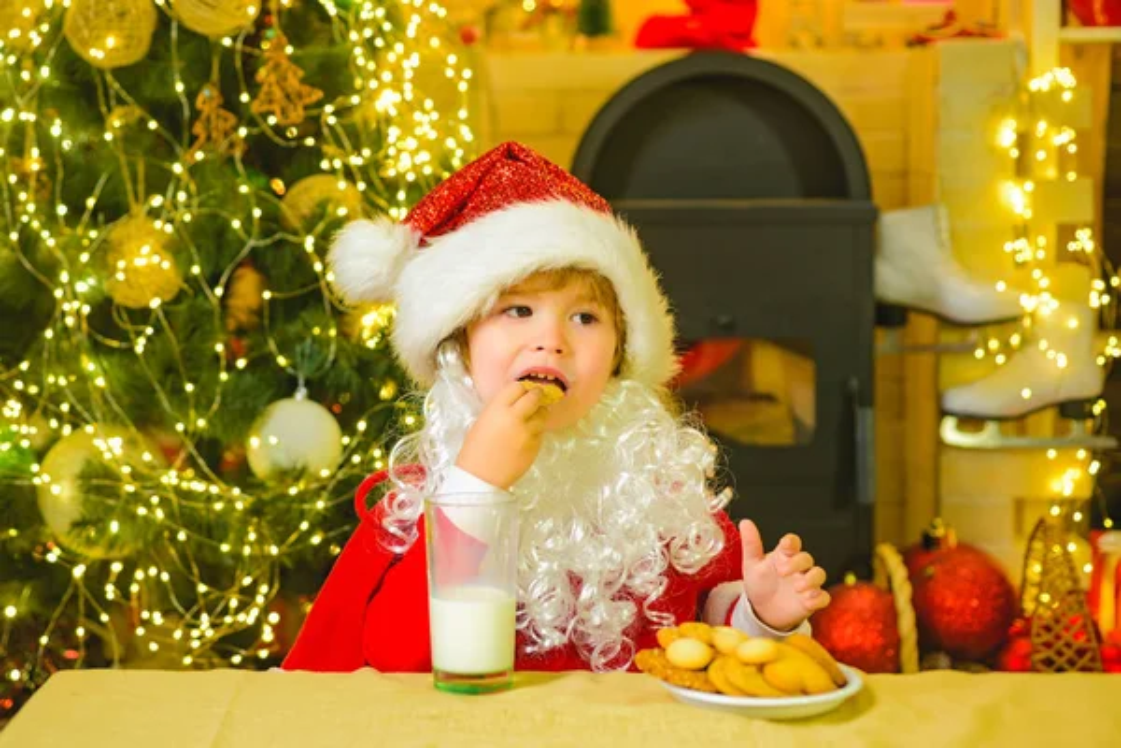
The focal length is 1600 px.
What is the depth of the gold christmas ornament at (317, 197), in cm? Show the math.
Opposite edges: (280, 209), (360, 193)
True span ≈ 13.4 cm
Span in pixels = √((360 − 280)² + (209 − 193)²) = 82 px
Depth = focal length × true span ÷ span in pixels = 1600 × 13.4 ÷ 82 = 261.5 cm
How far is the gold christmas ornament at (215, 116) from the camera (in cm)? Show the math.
Opposite edges: (215, 85), (215, 151)
True span ≈ 10.8 cm
Span in pixels = 151 − 85 = 66 px
Depth = focal length × true span ÷ span in pixels = 1600 × 10.8 ÷ 66 = 261.8 cm
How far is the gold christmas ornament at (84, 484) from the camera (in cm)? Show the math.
Opposite edges: (94, 427), (94, 559)
True span ≈ 21.6 cm
Span in pixels = 559 − 427 = 132 px
Depth = focal length × true span ÷ span in pixels = 1600 × 21.6 ÷ 132 = 261.8 cm
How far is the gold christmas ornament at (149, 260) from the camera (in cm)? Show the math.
Opposite edges: (142, 214), (142, 308)
True span ≈ 15.2 cm
Span in pixels = 308 − 214 = 94 px
Depth = focal length × true span ÷ span in pixels = 1600 × 15.2 ÷ 94 = 258.7 cm
